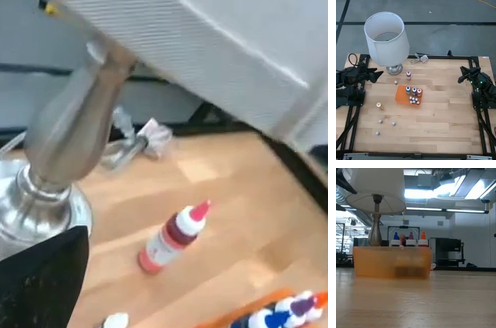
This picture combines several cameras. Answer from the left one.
Along the approach direction, how far is the red bottle at pixel (172, 239) past the fingertips? Give it in millimetres. No need to be exact.
209

Estimate how far the red bottle at pixel (172, 239) sits to the left or right of the gripper tips. Give it in millimetres. No need to be exact.
left by 6

